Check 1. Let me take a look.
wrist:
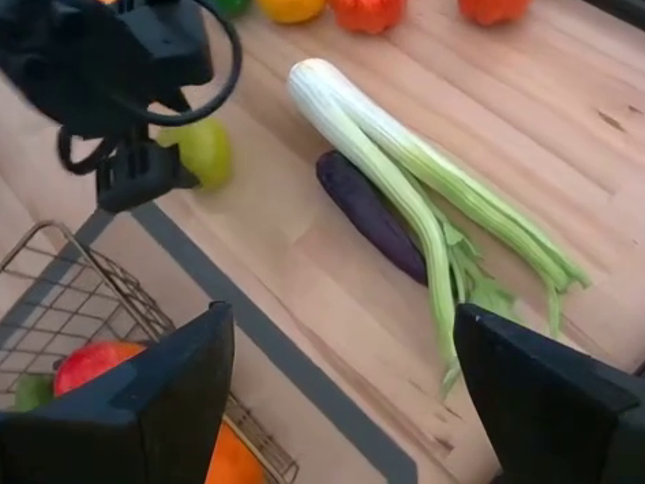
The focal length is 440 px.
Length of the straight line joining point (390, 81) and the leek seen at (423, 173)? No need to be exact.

0.12m

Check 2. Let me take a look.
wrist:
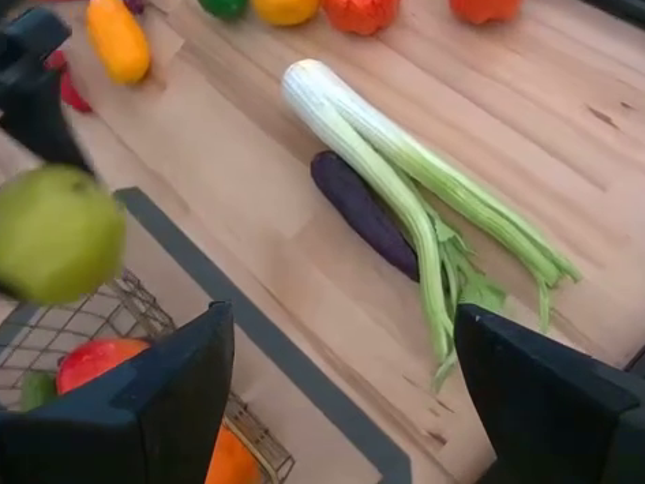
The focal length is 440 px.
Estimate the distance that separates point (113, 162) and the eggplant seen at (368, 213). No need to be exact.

0.31m

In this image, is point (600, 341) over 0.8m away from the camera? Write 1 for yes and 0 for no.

0

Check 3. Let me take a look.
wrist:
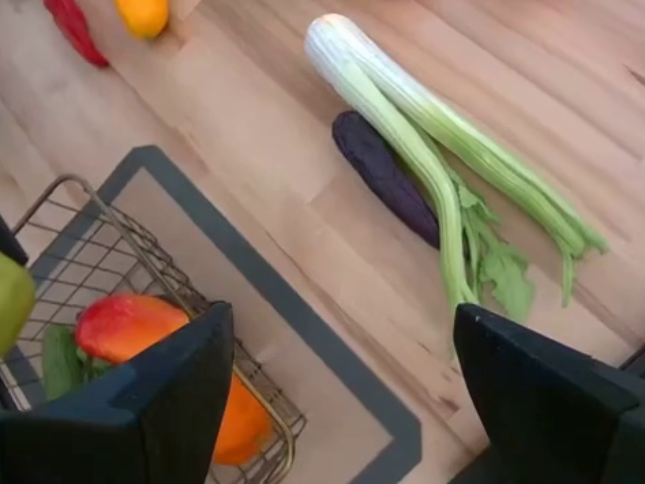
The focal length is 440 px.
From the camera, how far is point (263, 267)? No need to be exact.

0.42m

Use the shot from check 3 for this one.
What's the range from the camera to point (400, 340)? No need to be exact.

0.37m

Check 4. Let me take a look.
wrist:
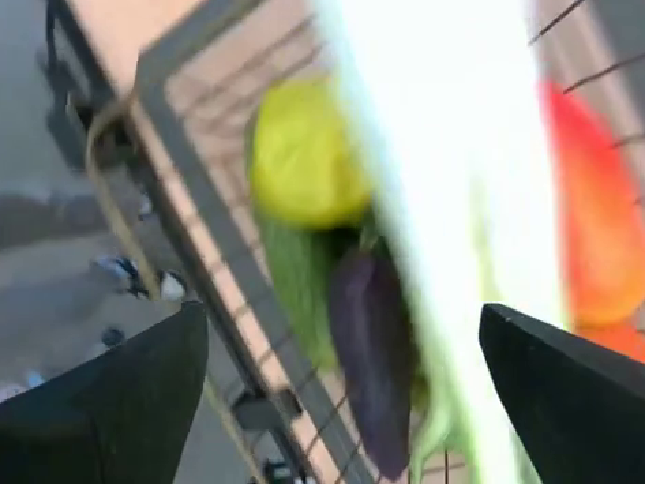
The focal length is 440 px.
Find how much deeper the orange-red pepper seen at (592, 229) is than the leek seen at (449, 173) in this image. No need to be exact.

0.04m

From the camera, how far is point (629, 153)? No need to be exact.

0.24m

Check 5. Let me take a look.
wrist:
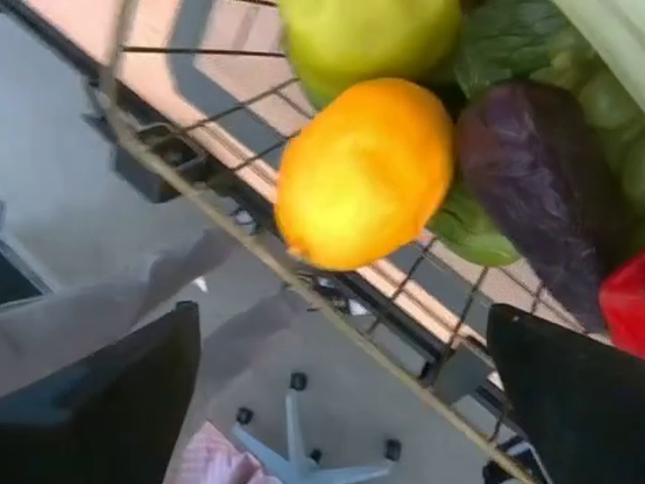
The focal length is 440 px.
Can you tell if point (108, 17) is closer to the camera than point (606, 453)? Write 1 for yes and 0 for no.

0

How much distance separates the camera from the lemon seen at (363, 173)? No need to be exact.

0.14m

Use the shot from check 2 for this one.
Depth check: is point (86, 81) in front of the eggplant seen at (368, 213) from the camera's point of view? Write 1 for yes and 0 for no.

0

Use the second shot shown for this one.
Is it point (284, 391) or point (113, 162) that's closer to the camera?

point (284, 391)

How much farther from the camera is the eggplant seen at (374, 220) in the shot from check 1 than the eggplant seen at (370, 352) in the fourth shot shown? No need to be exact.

0.19m

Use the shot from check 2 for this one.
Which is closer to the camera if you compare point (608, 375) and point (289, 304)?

point (608, 375)

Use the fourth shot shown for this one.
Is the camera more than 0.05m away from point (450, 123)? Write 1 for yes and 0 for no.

1

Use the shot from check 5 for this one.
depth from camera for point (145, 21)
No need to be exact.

0.29m

